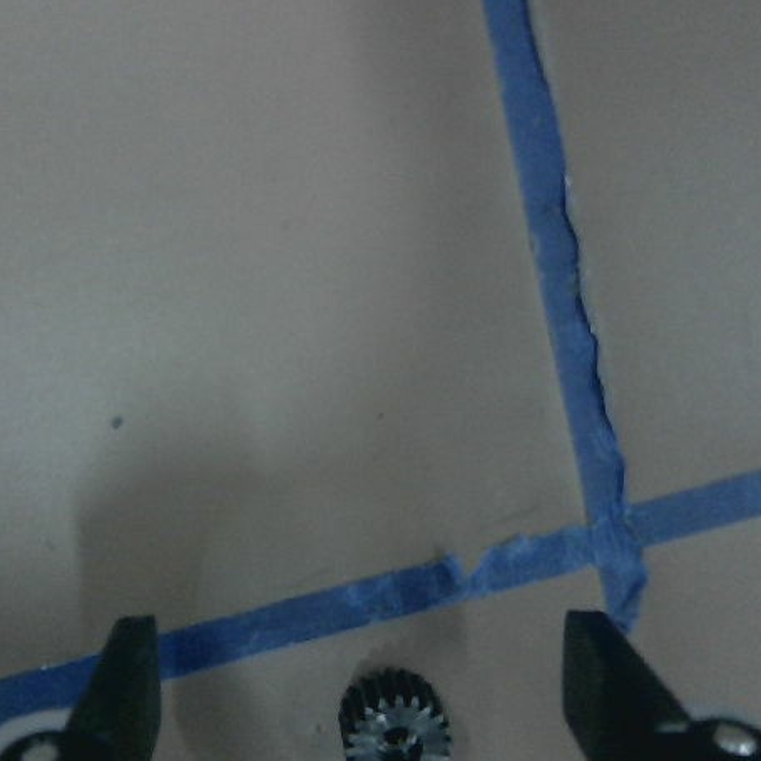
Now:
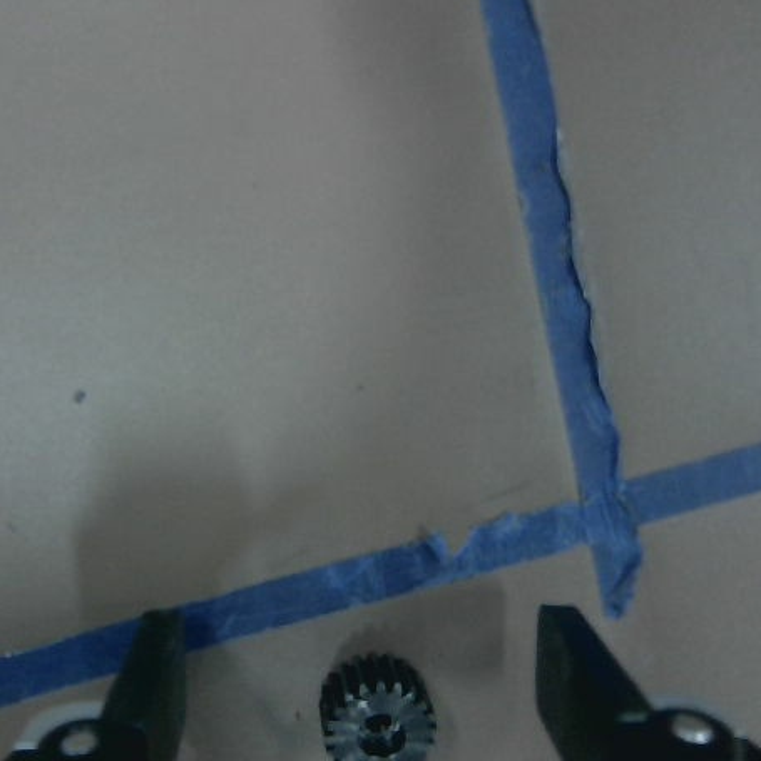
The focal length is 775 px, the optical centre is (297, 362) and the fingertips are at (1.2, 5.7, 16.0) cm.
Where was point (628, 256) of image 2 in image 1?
[632, 294]
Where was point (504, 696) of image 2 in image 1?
[517, 711]
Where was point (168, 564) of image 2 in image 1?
[196, 582]
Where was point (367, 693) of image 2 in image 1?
[385, 706]
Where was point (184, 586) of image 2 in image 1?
[211, 602]
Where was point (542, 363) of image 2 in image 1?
[552, 394]
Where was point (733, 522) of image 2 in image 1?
[734, 545]
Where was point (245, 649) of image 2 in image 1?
[269, 664]
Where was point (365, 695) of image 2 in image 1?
[384, 709]
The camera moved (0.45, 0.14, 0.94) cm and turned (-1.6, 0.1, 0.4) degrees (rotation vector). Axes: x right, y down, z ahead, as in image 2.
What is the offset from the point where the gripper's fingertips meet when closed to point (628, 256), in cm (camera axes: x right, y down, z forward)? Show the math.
In image 1: (632, 294)
Lens distortion: small
Corrected for the turn = (632, 294) rotated by (1.6, -0.1, -0.4) degrees = (631, 270)
Shift in y = 270 - 256 = 14 px
Pixels from centre = 270 - 362 = -92 px
Depth = (focal length * move down - pixels from centre * move ahead) / shift = (775 * 0.14 - (-92) * 0.94) / 14 = (108.5 - (-86.48)) / 14 = 194.98 / 14 = 13.9 cm
Right of the camera = (x - centre x) * depth / focal length = (628 - 297) * 13.9 / 775 = 5.9 cm
Down from the camera = (y - centre y) * depth / focal length = (256 - 362) * 13.9 / 775 = -1.9 cm
From the fingertips = (right, down, depth) - fingertips = (5.9, -1.9, 13.9) - (1.2, 5.7, 16.0) = (4.7, -7.6, -2.1) cm
Would closing now pinch that exact spot? no
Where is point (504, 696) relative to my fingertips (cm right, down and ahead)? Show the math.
In image 1: (517, 711)
Lens distortion: small
Corrected for the turn = (517, 711) rotated by (1.6, -0.1, -0.4) degrees = (515, 684)
Shift in y = 684 - 696 = -12 px
Pixels from centre = 684 - 362 = 322 px
Depth = (focal length * move down - pixels from centre * move ahead) / shift = (775 * 0.14 - 322 * 0.94) / (-12) = (108.5 - 302.68) / (-12) = -194.18 / (-12) = 16.2 cm
Right of the camera = (x - centre x) * depth / focal length = (504 - 297) * 16.2 / 775 = 4.3 cm
Down from the camera = (y - centre y) * depth / focal length = (696 - 362) * 16.2 / 775 = 7.0 cm
From the fingertips = (right, down, depth) - fingertips = (4.3, 7.0, 16.2) - (1.2, 5.7, 16.0) = (3.1, 1.3, 0.2) cm
Would closing now pinch that exact spot? maybe
